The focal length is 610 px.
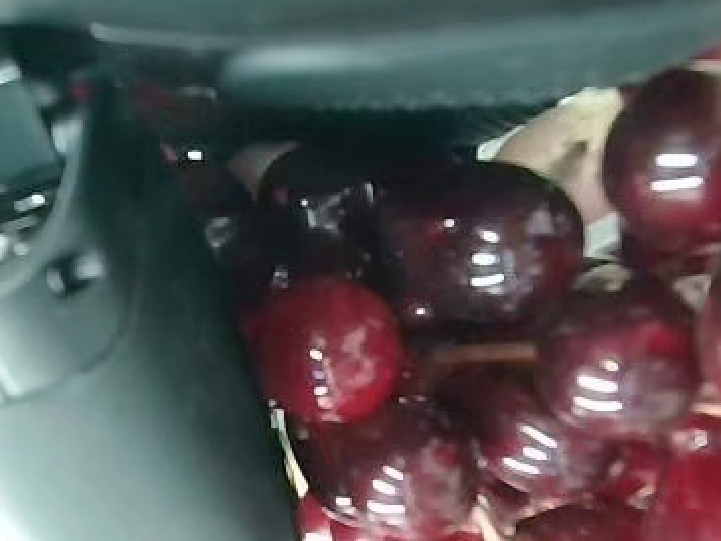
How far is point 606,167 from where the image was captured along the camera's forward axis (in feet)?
0.31

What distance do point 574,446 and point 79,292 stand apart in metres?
0.07

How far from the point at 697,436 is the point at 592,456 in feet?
0.05

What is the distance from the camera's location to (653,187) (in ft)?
0.29

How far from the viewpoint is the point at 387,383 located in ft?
0.27

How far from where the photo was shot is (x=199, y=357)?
0.06 meters

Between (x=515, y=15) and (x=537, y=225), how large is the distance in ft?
0.11

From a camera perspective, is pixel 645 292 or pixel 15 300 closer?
pixel 15 300

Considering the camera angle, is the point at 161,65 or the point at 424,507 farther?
the point at 424,507

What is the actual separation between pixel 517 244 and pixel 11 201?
0.06 meters

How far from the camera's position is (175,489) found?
0.06m

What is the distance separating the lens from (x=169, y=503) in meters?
0.06

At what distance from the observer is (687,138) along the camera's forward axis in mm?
87

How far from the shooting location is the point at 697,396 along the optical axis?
0.274ft

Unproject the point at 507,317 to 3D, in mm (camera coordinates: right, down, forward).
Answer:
(19, 6, 85)

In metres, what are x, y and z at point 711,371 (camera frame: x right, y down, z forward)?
(0.040, 0.012, 0.078)

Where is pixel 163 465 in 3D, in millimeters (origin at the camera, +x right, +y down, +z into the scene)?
(-21, 21, 60)

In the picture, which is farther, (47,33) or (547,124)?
(547,124)

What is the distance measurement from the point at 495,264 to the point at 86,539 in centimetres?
5.9

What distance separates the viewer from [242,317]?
81mm

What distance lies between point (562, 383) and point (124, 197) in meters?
0.06
